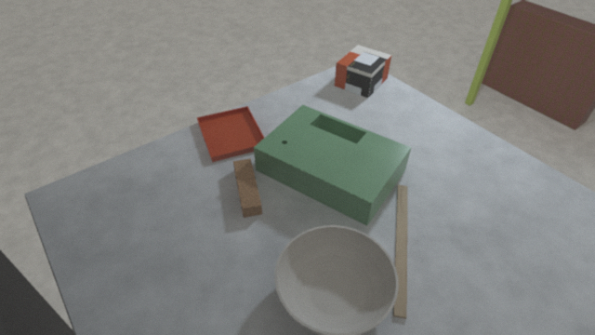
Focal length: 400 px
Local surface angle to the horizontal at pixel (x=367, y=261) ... 47 degrees
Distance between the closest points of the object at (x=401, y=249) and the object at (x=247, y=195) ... 20cm
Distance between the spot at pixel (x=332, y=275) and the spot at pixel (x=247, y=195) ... 18cm
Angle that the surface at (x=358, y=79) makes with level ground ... 90 degrees
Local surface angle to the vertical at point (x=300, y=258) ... 42 degrees
